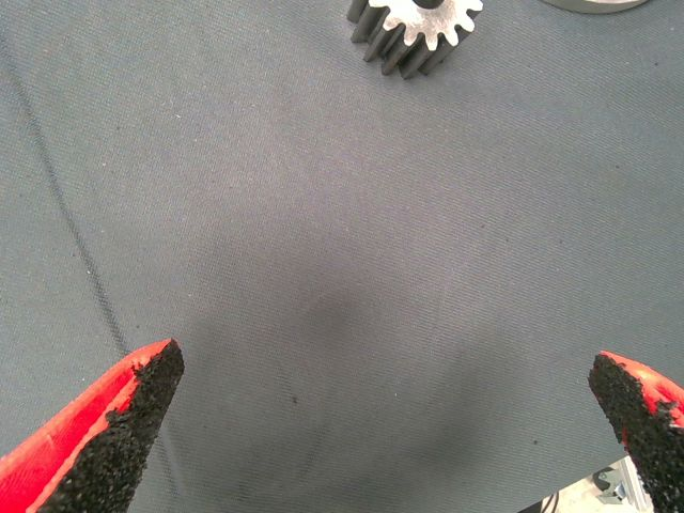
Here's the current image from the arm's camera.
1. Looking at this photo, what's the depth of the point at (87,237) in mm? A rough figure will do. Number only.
134
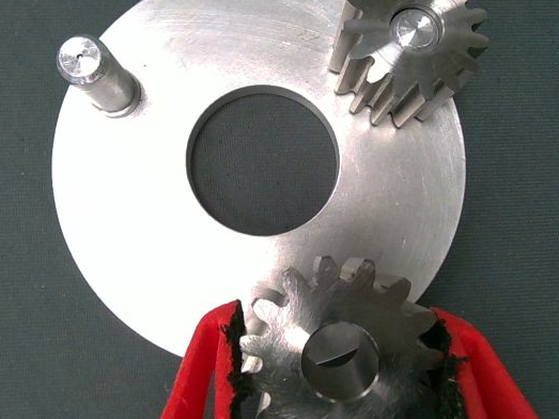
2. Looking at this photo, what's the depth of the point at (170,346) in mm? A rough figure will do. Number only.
128
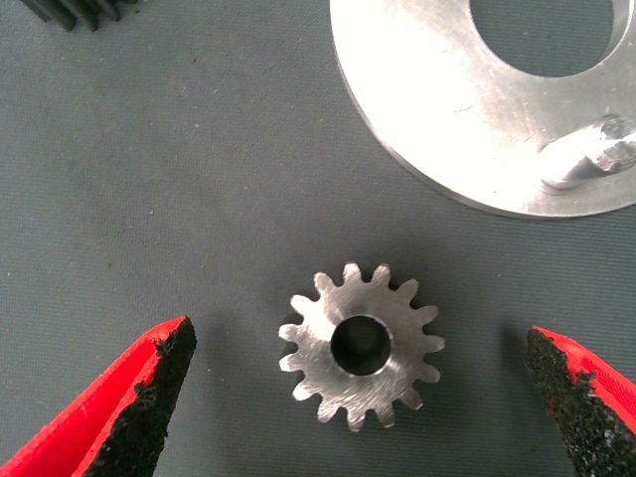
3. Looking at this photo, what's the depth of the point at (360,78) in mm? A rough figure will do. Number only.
116
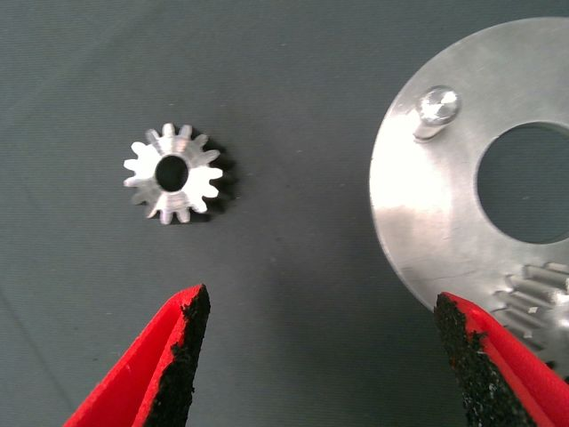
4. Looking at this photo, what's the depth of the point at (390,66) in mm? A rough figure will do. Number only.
151
